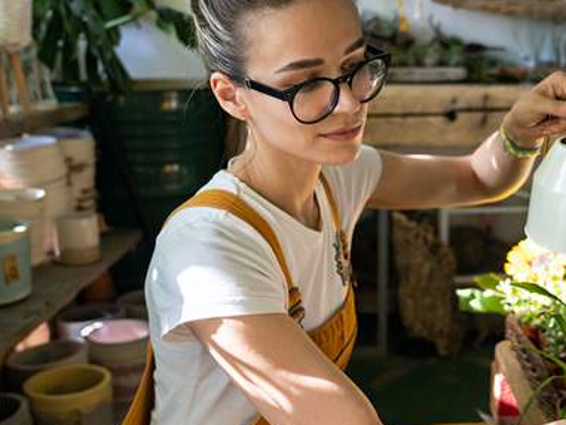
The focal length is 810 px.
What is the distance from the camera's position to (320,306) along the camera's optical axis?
130 cm

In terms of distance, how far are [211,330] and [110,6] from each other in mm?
2277

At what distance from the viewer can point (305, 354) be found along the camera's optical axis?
0.98 metres

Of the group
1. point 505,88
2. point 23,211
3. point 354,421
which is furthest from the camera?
point 505,88

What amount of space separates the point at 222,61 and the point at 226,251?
0.30 metres

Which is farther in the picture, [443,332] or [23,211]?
[443,332]

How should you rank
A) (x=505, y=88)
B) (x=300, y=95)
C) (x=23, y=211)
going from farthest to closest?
(x=505, y=88) → (x=23, y=211) → (x=300, y=95)

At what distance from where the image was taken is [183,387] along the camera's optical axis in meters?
1.19

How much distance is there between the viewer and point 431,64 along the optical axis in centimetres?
326

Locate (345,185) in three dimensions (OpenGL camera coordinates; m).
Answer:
(0.12, 0.05, -1.48)

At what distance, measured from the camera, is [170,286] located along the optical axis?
1.11m

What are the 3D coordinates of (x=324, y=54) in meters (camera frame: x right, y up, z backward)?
(0.06, 0.22, -1.11)

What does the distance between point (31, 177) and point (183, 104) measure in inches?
25.3

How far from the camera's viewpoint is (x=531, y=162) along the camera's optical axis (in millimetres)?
1435

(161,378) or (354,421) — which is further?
(161,378)

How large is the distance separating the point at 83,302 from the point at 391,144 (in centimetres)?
129

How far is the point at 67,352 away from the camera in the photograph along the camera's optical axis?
2.46 metres

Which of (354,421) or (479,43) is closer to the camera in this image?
(354,421)

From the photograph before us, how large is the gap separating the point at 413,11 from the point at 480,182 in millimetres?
2150

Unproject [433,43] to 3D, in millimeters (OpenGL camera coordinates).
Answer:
(636, 716, -3387)

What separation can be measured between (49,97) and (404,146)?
4.29 ft

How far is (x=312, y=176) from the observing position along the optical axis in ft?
4.21

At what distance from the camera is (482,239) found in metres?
3.39
